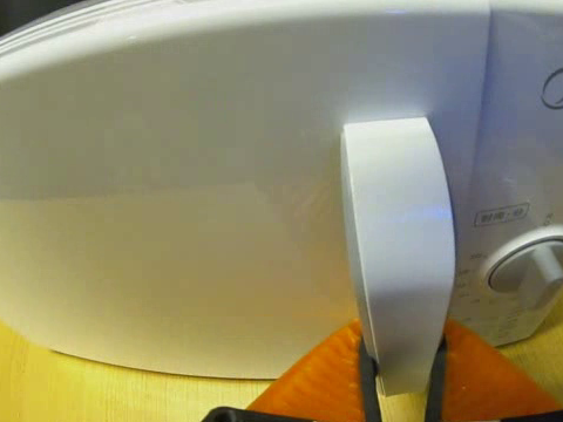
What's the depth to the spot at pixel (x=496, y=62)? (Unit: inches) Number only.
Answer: 2.6
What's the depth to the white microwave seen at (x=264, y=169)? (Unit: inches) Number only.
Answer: 3.8
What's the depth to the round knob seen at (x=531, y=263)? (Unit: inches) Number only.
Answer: 4.6
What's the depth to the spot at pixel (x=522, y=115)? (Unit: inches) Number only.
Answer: 3.0
